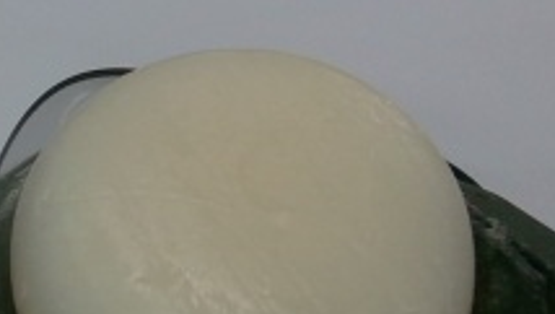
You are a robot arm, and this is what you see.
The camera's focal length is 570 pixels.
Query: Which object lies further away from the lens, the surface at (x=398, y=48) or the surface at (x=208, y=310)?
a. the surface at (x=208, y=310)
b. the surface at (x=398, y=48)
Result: b.
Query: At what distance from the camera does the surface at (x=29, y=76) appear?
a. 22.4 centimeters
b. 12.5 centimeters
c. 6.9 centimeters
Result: a.
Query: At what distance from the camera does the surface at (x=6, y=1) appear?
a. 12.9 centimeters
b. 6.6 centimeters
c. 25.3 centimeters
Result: c.
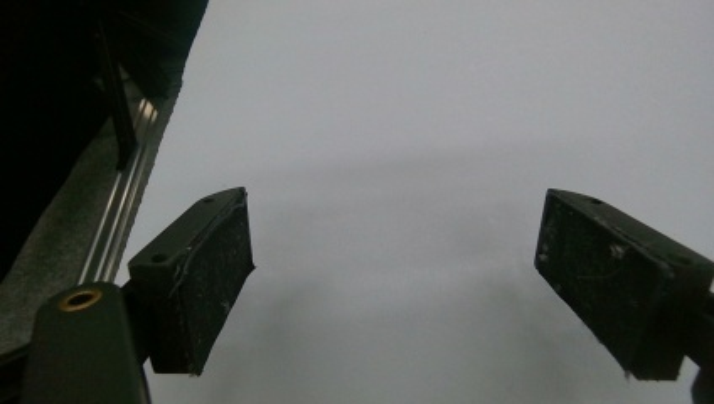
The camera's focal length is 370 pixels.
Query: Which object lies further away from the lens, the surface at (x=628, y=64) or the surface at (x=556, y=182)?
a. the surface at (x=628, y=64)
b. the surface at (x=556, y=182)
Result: a.
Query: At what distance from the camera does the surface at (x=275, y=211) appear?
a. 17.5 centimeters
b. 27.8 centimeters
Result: a.
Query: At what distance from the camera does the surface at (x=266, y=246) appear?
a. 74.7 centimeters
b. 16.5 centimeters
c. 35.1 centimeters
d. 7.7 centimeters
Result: b.
